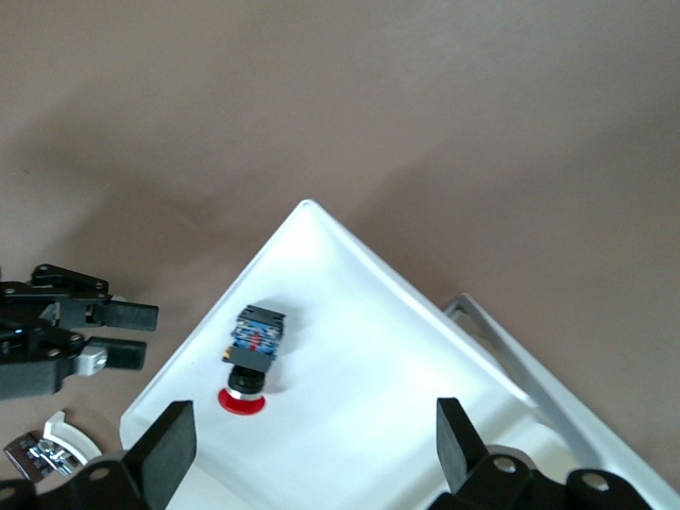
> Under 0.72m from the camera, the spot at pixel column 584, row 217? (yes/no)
Yes
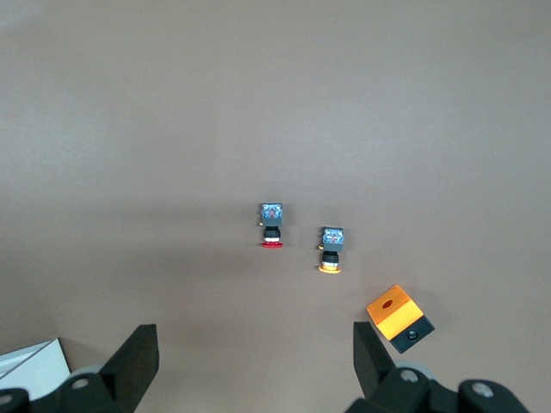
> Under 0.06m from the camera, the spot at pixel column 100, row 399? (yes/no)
No
